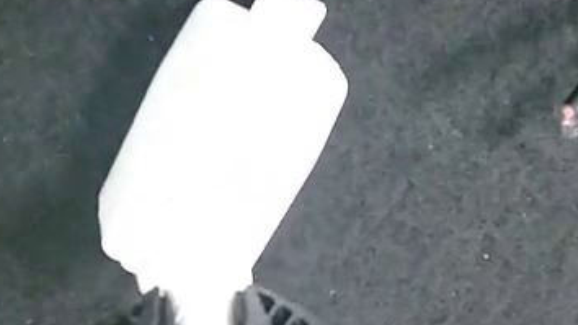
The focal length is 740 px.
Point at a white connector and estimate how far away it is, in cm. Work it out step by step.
Location: (244, 100)
Endpoints: (120, 155), (287, 212)
Size in the image = sqrt((287 - 120)^2 + (212 - 155)^2) = 176 px
Real size: about 3.4 cm
Distance = focal length * real size / size in the image = 740 * 3.4 / 176 = 14.3 cm
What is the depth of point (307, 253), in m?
0.163
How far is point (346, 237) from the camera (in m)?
0.163
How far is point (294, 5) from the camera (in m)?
0.132
